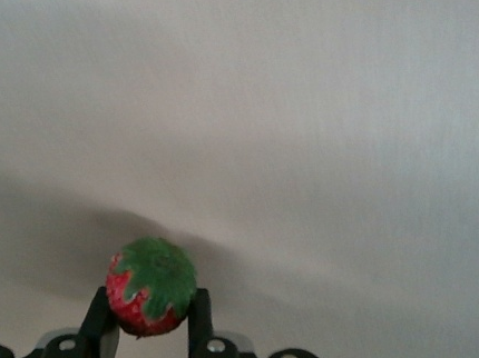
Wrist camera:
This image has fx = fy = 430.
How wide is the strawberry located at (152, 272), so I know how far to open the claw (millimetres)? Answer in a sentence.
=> I'd say 30 millimetres.
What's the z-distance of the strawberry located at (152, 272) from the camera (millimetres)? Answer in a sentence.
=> The camera is 142 millimetres from the strawberry located at (152, 272).
